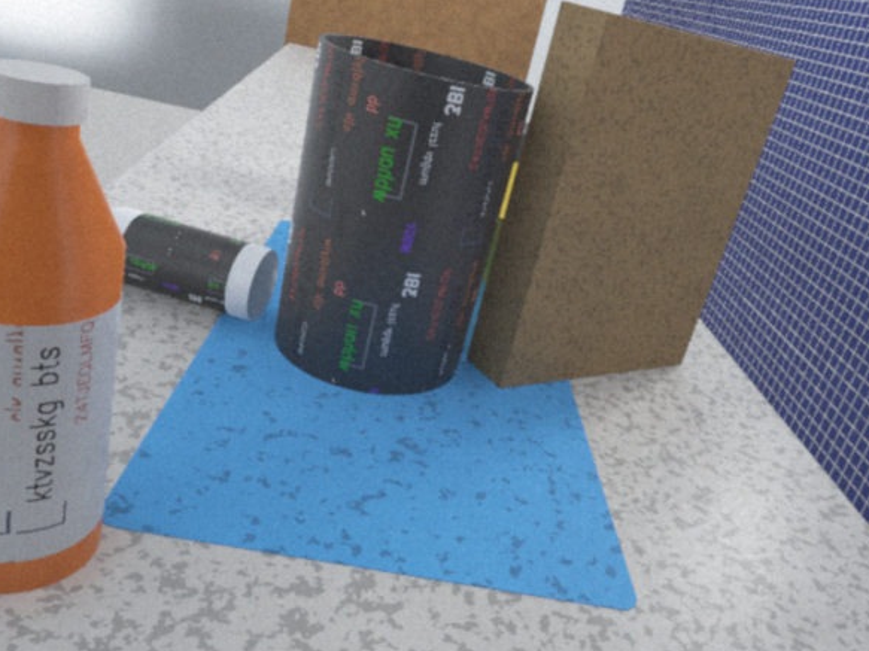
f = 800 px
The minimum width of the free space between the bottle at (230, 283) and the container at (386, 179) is 13 mm.
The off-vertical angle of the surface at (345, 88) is 0°.
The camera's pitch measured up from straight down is 66°.
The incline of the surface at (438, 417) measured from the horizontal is 0°.
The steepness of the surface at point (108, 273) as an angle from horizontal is 90°.
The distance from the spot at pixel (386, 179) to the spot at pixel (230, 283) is 142 mm.
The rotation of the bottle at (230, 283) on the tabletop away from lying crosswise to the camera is 12°.
